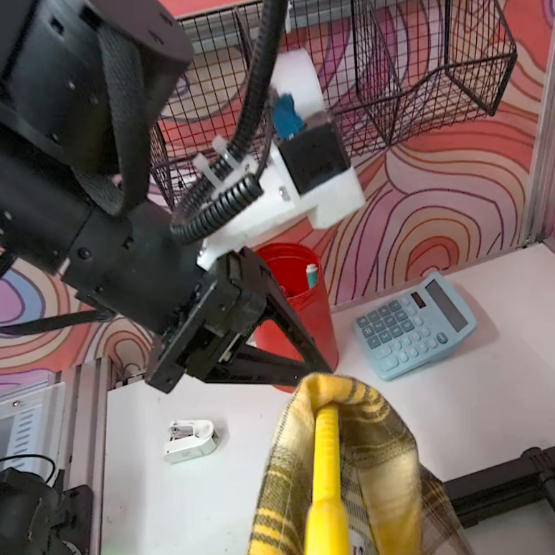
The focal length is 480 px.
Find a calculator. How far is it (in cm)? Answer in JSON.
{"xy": [413, 329], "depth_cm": 66.5}
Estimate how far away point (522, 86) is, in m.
0.675
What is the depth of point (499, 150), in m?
0.728
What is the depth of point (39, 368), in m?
0.711
